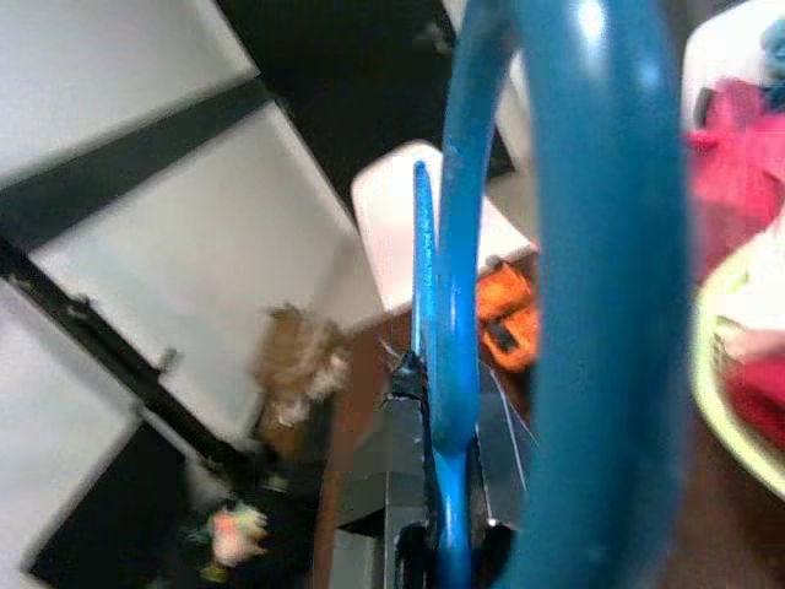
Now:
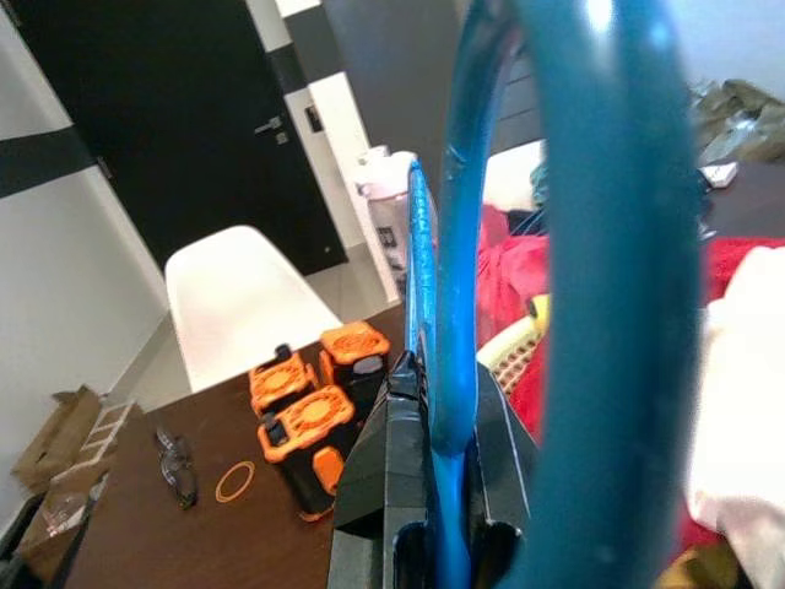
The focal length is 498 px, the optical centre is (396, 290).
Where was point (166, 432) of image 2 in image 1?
[383, 341]
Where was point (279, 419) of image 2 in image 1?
[499, 328]
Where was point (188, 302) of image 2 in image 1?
[374, 222]
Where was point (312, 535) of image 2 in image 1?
hidden
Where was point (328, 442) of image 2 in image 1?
hidden
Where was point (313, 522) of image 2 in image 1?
hidden
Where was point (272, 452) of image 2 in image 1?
[499, 359]
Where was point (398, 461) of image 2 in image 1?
on the gripper
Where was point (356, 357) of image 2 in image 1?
hidden
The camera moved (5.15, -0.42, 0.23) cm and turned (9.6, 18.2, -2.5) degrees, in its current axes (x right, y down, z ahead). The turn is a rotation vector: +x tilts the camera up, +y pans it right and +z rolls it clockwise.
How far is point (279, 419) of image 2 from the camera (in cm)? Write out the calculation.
Match in image 1: (499, 328)
Lens distortion: small
With the camera's turn undone = (499, 328) rotated by (-9.6, -18.2, 2.5) degrees = (336, 414)
Shift in x = 336 − 279 = 57 px
Pixels from centre = 336 − 396 = -60 px
Depth = (focal length × move right − pixels from centre × move ahead) ÷ shift = (498 × 5.15 − (-60) × 0.23) ÷ 57 = (2564.7 − (-13.8)) ÷ 57 = 2578.5 ÷ 57 = 45.2 cm
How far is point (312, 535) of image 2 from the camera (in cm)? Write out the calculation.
Match in image 1: hidden, so can't triangulate
Estimated depth ≈ 41.7 cm
